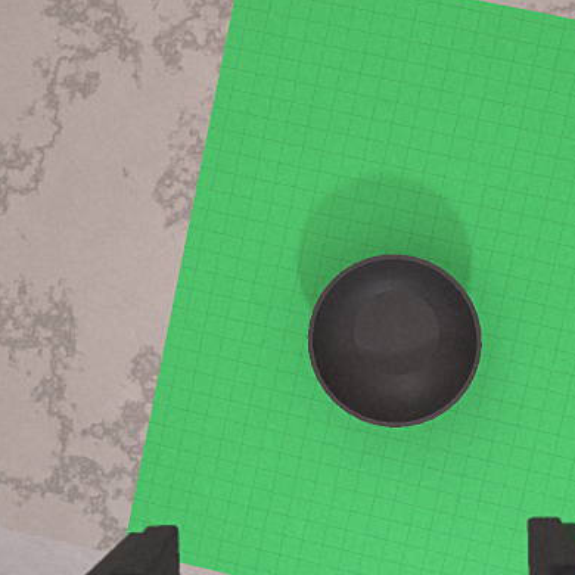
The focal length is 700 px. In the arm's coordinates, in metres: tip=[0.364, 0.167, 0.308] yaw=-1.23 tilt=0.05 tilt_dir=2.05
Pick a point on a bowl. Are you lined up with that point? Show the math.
Bowl: at (394, 341)
Spot straight below the gripper: (405, 317)
Error right in the image ≈ -0.008 m
Error up in the image ≈ -0.015 m
Image right, in the arm's axes = (cos(yaw), sin(yaw)) = (cos(-1.23), sin(-1.23)) = (0.334, -0.942)
Image up, in the arm's axes = (-sin(yaw), cos(yaw)) = (0.942, 0.334)
Move = error right × image right + error up × image up = -0.008 × (0.334, -0.942) + (-0.015) × (0.942, 0.334) = (-0.017, 0.003) m
New position = tip + move = (0.364, 0.167) + (-0.017, 0.003) = (0.347, 0.170) m
Distance to move = √((-0.017)² + 0.003²) = 0.017 m
Lined up (within 0.02 m)? 0.017 < 0.02, so yes
